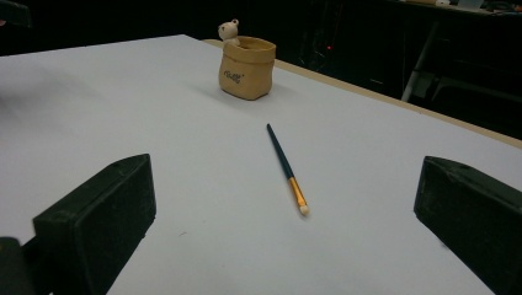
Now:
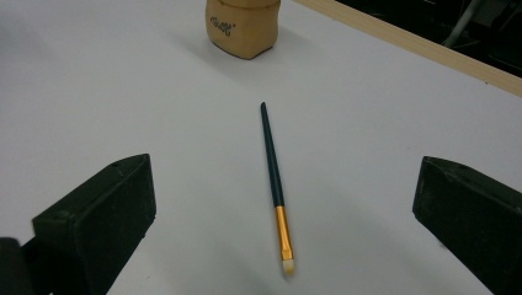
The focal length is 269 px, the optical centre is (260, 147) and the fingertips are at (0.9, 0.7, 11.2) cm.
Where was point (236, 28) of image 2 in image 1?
[244, 77]
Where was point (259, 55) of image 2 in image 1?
[259, 98]
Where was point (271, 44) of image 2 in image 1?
[267, 91]
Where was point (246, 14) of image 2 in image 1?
[252, 67]
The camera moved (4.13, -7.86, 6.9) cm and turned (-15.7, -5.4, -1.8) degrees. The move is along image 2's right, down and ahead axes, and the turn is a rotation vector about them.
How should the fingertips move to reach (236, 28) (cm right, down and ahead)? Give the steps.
Match in image 1: (244, 77)
Lens distortion: small
Corrected for the turn = (244, 77) rotated by (15.7, 5.4, 1.8) degrees = (273, -10)
Parallax in y = -10 - 28 = -38 px
Pixels from centre = -10 - 147 = -157 px
Depth = (focal length · move down - pixels from centre · move ahead) / parallax = (269 · (-7.86) - (-157) · 6.9) / (-38) = (-2114.34 - (-1083.3)) / (-38) = -1031.04 / (-38) = 27.1 cm
Right of the camera = (x - centre x) · depth / focal length = (236 - 260) · 27.1 / 269 = -2.4 cm
Down from the camera = (y - centre y) · depth / focal length = (28 - 147) · 27.1 / 269 = -12.0 cm
Offset = (right, down, depth) - fingertips = (-2.4, -12.0, 27.1) - (0.9, 0.7, 11.2) = (-3.3, -12.7, 15.9) cm
Is that point where the fingertips would close? no
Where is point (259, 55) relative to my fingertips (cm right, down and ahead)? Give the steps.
Match in image 1: (259, 98)
Lens distortion: small
Corrected for the turn = (259, 98) rotated by (15.7, 5.4, 1.8) degrees = (289, 16)
Parallax in y = 16 - 55 = -39 px
Pixels from centre = 16 - 147 = -131 px
Depth = (focal length · move down - pixels from centre · move ahead) / parallax = (269 · (-7.86) - (-131) · 6.9) / (-39) = (-2114.34 - (-903.9)) / (-39) = -1210.44 / (-39) = 31.0 cm
Right of the camera = (x - centre x) · depth / focal length = (259 - 260) · 31.0 / 269 = -0.1 cm
Down from the camera = (y - centre y) · depth / focal length = (55 - 147) · 31.0 / 269 = -10.6 cm
Offset = (right, down, depth) - fingertips = (-0.1, -10.6, 31.0) - (0.9, 0.7, 11.2) = (-1.0, -11.3, 19.8) cm
Is that point where the fingertips would close? no
